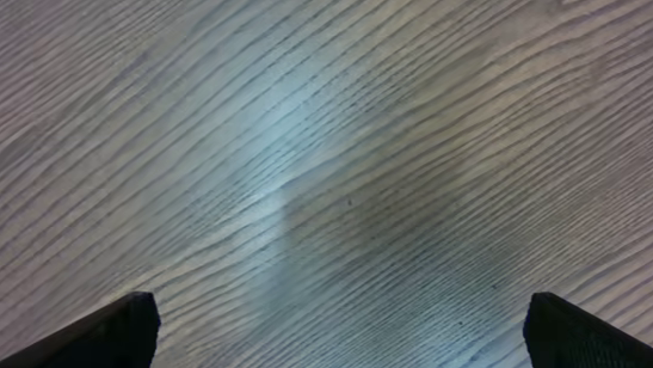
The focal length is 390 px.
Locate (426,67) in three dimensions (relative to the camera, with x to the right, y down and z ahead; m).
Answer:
(0.066, -0.076, 0.250)

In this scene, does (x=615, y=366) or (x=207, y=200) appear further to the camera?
(x=207, y=200)

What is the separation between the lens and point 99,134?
0.257 meters

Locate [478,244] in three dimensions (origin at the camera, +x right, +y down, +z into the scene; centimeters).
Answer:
(10.2, 4.0, 25.9)

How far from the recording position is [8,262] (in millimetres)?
265

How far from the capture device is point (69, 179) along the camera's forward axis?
10.23 inches

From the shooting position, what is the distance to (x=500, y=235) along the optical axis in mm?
258

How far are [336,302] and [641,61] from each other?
26.0 centimetres

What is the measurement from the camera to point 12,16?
252 millimetres

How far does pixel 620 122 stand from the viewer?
0.251 m

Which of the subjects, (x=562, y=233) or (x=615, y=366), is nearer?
(x=615, y=366)

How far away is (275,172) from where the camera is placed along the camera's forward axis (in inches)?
10.12

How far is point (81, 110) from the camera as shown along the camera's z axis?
0.840 ft

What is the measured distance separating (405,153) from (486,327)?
131 mm

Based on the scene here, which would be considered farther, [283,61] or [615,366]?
[283,61]

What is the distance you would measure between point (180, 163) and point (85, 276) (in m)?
0.101

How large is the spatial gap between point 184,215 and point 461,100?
19.9 centimetres

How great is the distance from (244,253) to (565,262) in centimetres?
21.7

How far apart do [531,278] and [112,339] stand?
258 mm

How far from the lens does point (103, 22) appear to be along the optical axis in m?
0.251

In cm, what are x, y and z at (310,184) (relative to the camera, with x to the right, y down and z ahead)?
(-1.0, 0.0, 25.7)
